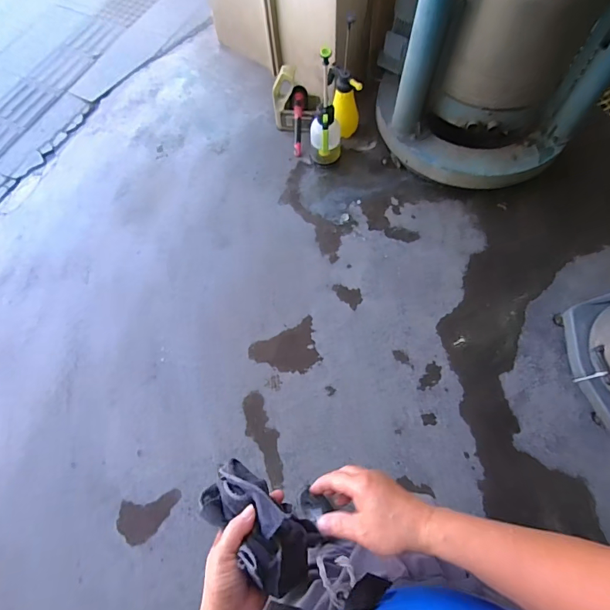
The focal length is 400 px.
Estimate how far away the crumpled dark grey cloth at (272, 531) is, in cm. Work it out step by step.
Endpoints: (221, 465), (306, 581)
Physical span: about 17.4 cm
Apparent span = sqrt((306 - 221)^2 + (581 - 465)^2) = 144 px
Distance = focal length * physical span / apparent span = 400 * 17.4 / 144 = 48.3 cm
